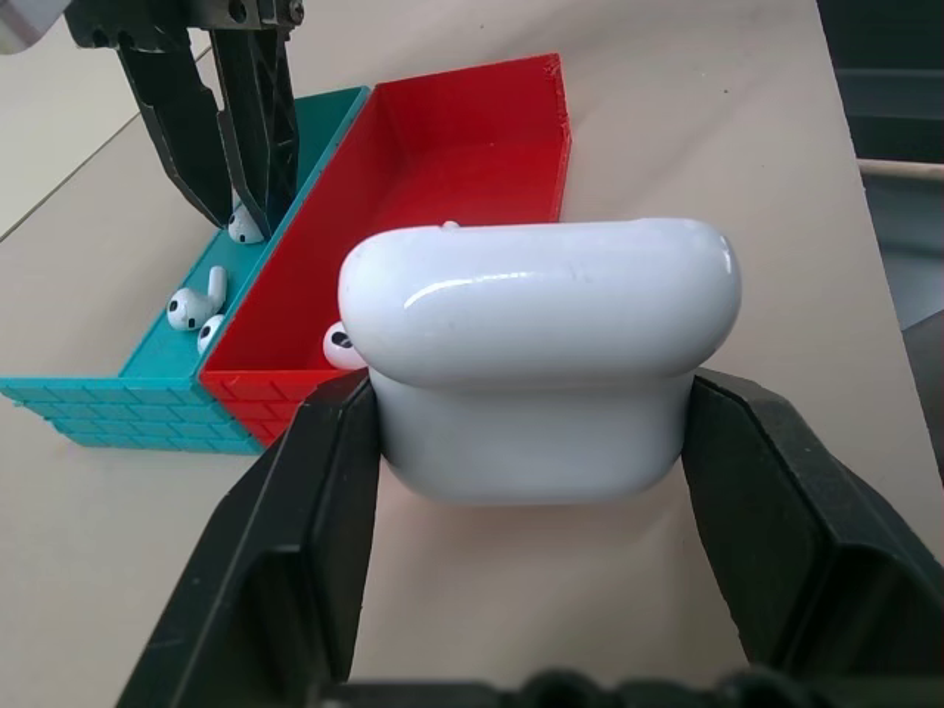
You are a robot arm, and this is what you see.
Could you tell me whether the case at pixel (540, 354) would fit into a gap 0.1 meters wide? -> Yes.
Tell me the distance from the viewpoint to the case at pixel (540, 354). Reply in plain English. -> Looks like 0.071 meters.
